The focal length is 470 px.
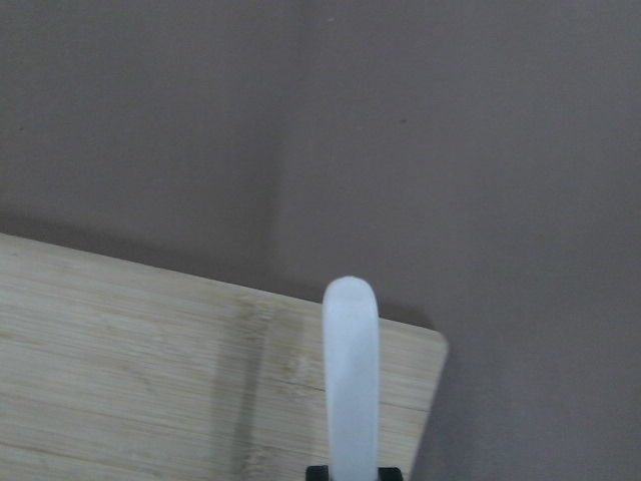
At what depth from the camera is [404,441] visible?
0.21 metres

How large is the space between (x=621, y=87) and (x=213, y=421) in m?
0.24

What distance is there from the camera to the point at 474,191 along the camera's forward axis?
0.21 meters

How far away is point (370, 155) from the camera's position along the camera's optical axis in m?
0.21

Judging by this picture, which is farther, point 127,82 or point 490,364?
point 490,364

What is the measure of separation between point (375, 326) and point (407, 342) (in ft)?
0.23

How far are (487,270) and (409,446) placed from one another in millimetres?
89

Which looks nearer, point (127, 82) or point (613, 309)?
point (127, 82)

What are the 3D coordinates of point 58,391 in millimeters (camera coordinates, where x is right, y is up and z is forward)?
(-112, -63, 198)

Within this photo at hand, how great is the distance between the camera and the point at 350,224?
21.4 cm

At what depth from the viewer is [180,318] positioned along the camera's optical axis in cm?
19.8

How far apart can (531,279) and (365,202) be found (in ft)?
0.29

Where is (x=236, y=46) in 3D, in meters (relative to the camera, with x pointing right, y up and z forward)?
(-0.036, 0.085, 0.201)

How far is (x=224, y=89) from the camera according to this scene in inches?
8.00

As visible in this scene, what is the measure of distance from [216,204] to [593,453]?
22.4 cm

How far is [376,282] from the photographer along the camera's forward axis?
0.713 ft

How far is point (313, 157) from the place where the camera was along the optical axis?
0.685 ft

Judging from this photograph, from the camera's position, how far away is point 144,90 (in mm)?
201

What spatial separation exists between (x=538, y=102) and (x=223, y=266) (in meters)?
0.16

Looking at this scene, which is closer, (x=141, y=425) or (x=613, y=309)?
(x=141, y=425)

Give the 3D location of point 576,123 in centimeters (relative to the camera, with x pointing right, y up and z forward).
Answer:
(11.7, 5.5, 21.4)
